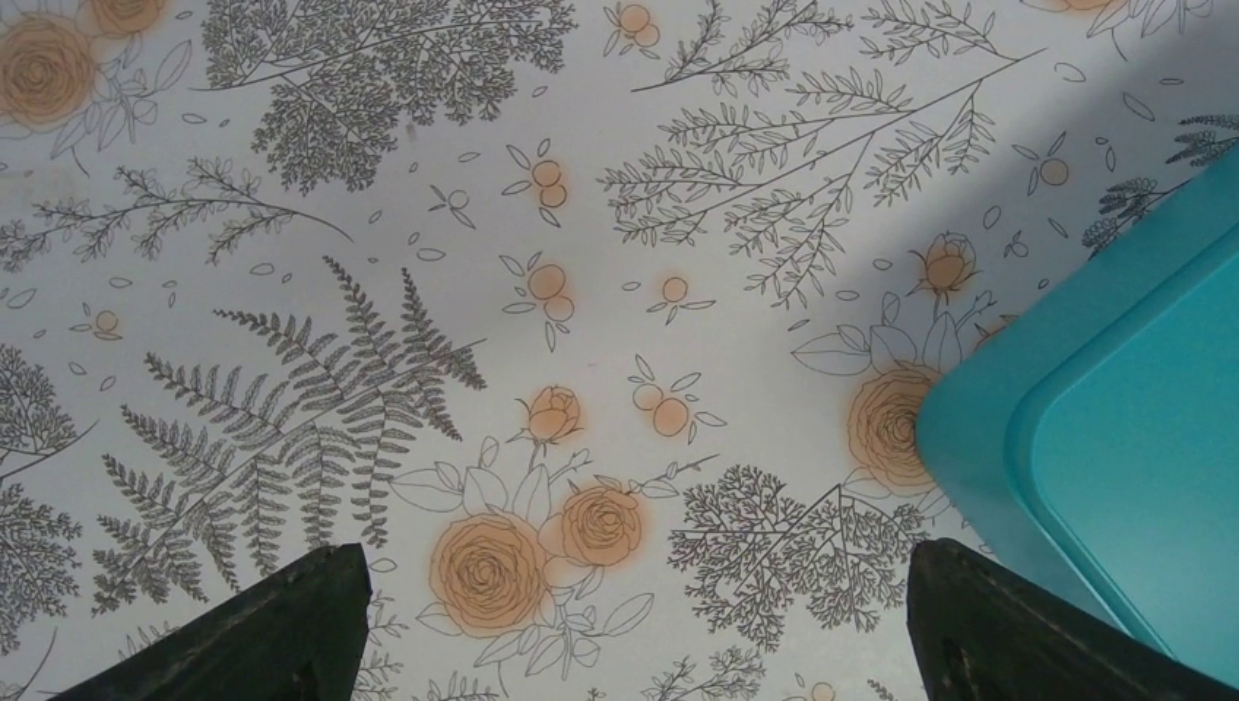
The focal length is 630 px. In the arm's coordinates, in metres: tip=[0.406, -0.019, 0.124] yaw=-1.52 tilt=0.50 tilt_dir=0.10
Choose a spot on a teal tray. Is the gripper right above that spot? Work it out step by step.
Teal tray: pixel (1077, 427)
Going straight down, the gripper lands at: (643, 474)
Error right in the picture ≈ 0.104 m
Error up in the picture ≈ 0.019 m
Picture right, in the arm's axes = (cos(yaw), sin(yaw)) = (cos(-1.52), sin(-1.52)) = (0.051, -0.999)
Picture up, in the arm's axes = (-sin(yaw), cos(yaw)) = (0.999, 0.051)
Move = error right * picture right + error up * picture up = 0.104 * (0.051, -0.999) + 0.019 * (0.999, 0.051) = (0.024, -0.103) m
New position = tip + move = (0.406, -0.019) + (0.024, -0.103) = (0.430, -0.122) m
Distance to move = sqrt(0.024^2 + (-0.103)^2) = 0.106 m
Lined up (within 0.02 m)? 0.106 >= 0.02, so no
